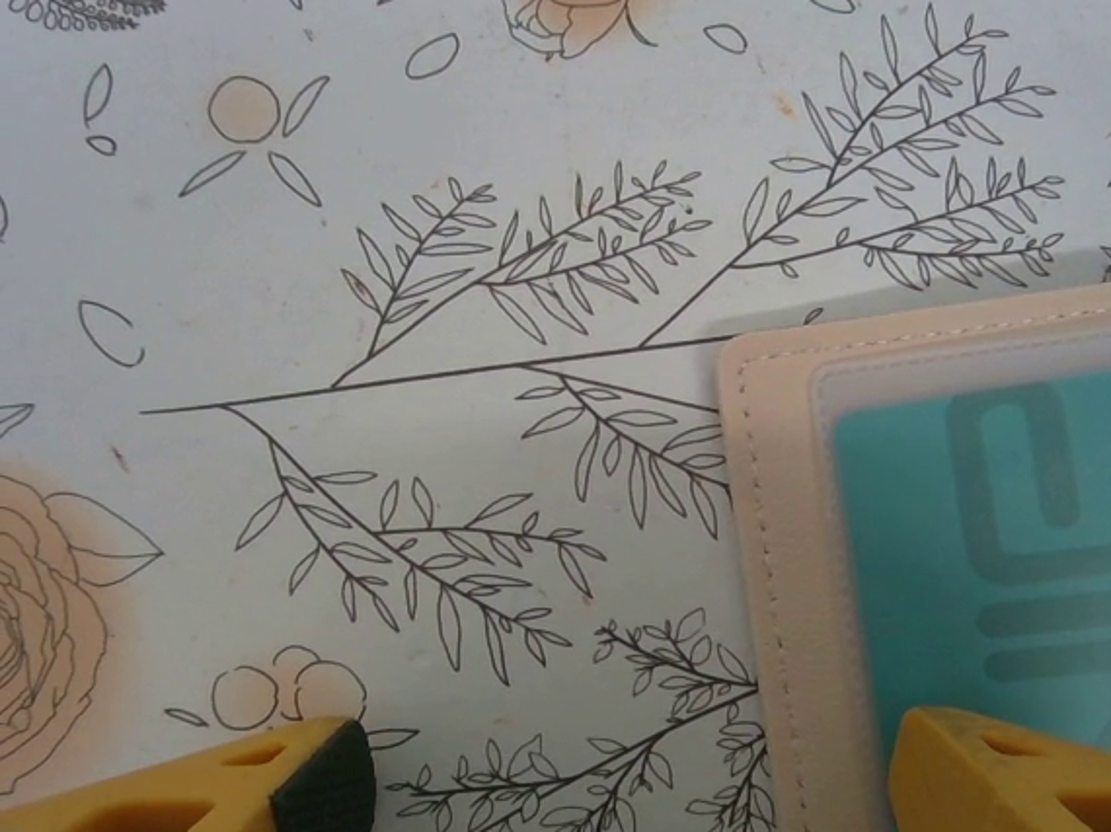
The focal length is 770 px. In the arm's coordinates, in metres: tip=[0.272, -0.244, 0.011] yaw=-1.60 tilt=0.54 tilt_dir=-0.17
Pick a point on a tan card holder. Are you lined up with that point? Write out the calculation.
Tan card holder: at (776, 583)
Going straight down, the gripper lands at: (627, 740)
Error right in the picture ≈ 0.019 m
Error up in the picture ≈ 0.020 m
Picture right, in the arm's axes = (cos(yaw), sin(yaw)) = (cos(-1.60), sin(-1.60)) = (-0.029, -1.000)
Picture up, in the arm's axes = (-sin(yaw), cos(yaw)) = (1.000, -0.029)
Move = error right * picture right + error up * picture up = 0.019 * (-0.029, -1.000) + 0.020 * (1.000, -0.029) = (0.019, -0.020) m
New position = tip + move = (0.272, -0.244) + (0.019, -0.020) = (0.291, -0.264) m
Length of the move = sqrt(0.019^2 + (-0.020)^2) = 0.028 m
Lined up (within 0.02 m)? 0.028 >= 0.02, so no
